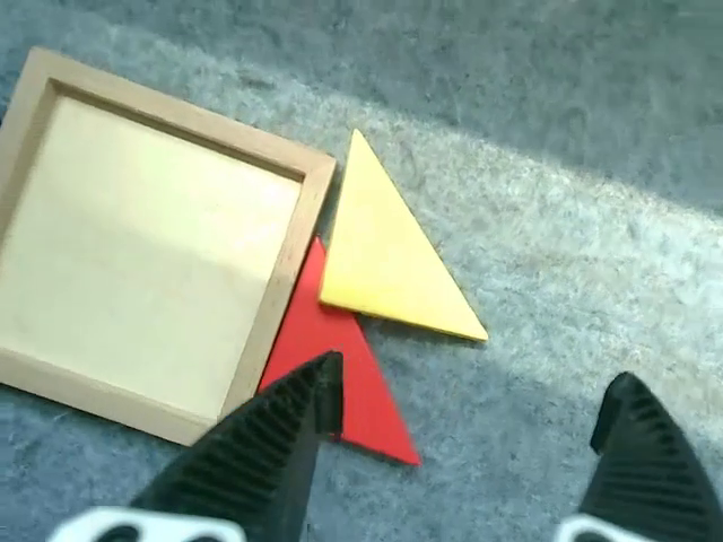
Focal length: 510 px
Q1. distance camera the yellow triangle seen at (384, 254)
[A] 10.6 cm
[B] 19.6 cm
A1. B

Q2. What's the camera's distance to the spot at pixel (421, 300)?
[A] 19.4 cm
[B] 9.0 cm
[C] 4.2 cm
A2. A

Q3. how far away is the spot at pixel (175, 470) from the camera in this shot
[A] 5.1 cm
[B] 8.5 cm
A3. B

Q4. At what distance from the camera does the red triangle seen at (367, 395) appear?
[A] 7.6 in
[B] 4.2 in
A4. A

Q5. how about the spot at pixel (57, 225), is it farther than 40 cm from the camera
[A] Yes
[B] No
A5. B

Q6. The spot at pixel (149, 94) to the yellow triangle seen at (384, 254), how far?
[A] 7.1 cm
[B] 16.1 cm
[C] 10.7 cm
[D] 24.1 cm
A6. C

